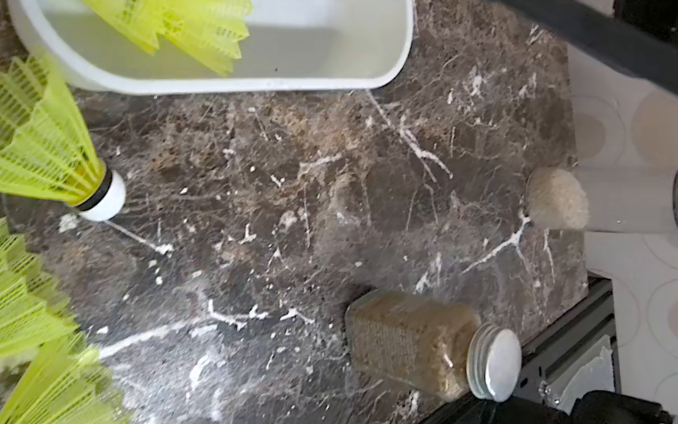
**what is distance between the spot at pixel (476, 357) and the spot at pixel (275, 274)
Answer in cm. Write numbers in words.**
Fourteen centimetres.

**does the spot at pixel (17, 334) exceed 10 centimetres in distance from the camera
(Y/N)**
Y.

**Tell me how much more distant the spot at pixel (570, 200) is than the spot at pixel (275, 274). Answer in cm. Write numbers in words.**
Twenty-two centimetres.

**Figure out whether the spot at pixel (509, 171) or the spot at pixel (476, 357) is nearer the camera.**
The spot at pixel (476, 357).

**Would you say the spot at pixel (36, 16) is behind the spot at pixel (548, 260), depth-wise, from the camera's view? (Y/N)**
N.

